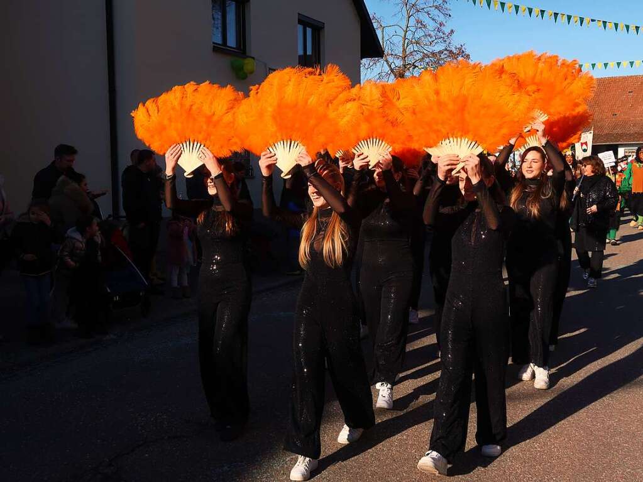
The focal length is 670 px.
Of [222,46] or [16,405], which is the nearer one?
[16,405]

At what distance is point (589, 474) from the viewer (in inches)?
150

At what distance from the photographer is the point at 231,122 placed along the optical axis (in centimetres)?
405

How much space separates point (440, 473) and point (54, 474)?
2.20 metres

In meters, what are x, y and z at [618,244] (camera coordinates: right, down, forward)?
(6.90, 0.09, 15.62)

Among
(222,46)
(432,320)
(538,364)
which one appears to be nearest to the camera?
(538,364)

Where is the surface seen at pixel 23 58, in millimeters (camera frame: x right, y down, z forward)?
(-4932, -3017, 11141)

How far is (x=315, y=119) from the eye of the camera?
371 cm

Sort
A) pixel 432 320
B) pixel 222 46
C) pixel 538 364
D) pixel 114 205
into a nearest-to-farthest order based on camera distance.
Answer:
pixel 538 364, pixel 432 320, pixel 114 205, pixel 222 46

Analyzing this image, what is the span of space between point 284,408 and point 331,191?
6.25 ft

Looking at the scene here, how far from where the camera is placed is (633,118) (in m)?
41.2

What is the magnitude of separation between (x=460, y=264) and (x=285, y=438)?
56.6 inches

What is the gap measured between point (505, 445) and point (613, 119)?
42.2 m

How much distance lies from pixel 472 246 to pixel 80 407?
3.09 meters

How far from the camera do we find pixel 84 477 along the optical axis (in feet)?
12.5

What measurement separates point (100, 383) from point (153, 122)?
2.46 meters

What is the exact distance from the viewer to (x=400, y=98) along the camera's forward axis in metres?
4.02

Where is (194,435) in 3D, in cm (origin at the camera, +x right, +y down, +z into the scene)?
(-83, 127, 439)

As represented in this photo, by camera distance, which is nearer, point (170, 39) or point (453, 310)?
point (453, 310)

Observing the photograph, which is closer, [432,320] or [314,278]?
[314,278]

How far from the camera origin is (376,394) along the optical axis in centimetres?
518

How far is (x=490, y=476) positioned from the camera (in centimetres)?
376

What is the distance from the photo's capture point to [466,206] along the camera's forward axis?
161 inches
